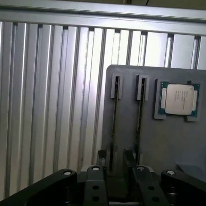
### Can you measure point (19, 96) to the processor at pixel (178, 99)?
241mm

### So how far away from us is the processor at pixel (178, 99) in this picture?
236mm

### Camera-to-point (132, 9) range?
251mm

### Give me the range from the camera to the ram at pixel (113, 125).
254mm

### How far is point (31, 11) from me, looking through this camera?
261mm

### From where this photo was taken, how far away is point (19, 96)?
268mm

